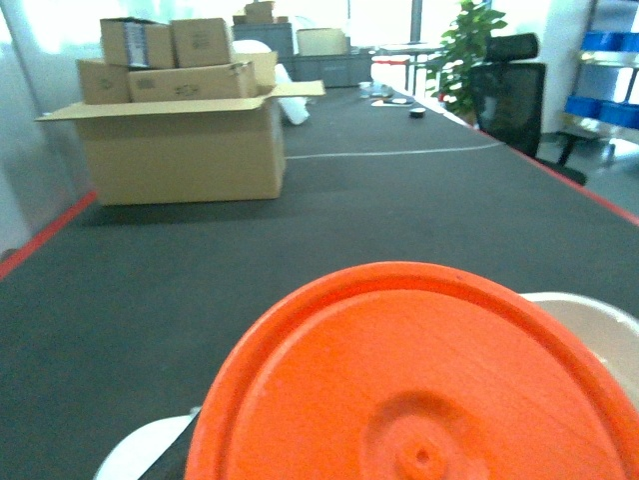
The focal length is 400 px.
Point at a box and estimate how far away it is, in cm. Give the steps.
Pixel: (134, 42)
Edge pixels: (101, 39), (173, 45)
Apparent size = √((173 − 101)² + (45 − 39)²) = 72 px
Physical size ≈ 15.3 cm
Distance = focal length × physical size ÷ apparent size = 400 × 15.3 ÷ 72 = 85.0 cm
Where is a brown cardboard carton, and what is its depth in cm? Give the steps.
Pixel: (103, 80)
Edge pixels: (80, 81), (128, 81)
Apparent size = 128 − 80 = 48 px
Physical size ≈ 11.1 cm
Distance = focal length × physical size ÷ apparent size = 400 × 11.1 ÷ 48 = 92.5 cm
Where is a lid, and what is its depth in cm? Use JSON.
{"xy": [342, 404], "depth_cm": 7.5}
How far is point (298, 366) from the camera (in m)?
0.078
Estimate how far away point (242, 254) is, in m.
0.791
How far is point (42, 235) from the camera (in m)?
0.903
